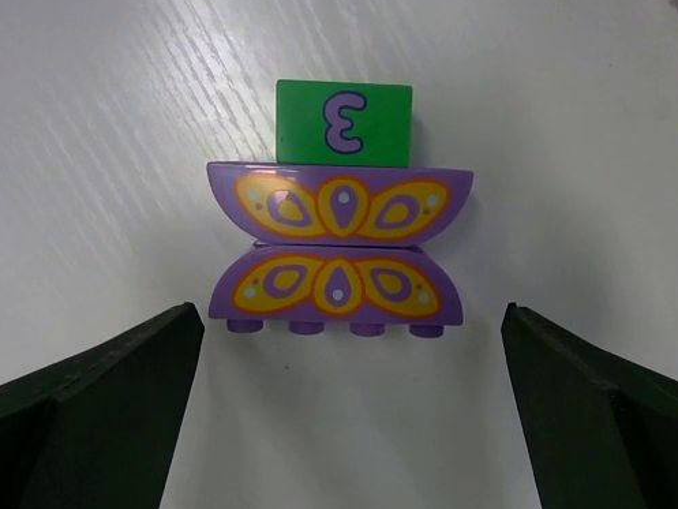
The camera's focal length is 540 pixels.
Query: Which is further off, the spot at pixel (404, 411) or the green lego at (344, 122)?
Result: the spot at pixel (404, 411)
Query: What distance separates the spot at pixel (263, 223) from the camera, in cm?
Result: 12.8 cm, roughly.
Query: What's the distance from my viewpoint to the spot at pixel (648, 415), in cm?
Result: 7.1 cm or so.
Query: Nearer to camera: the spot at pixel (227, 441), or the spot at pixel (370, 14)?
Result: The spot at pixel (370, 14).
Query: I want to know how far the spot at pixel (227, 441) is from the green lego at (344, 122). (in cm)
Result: Just about 10.7 cm.
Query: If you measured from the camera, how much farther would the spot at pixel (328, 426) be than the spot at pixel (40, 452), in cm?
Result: 8.7 cm, approximately.
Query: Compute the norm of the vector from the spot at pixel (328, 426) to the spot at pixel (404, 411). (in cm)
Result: roughly 2.5 cm
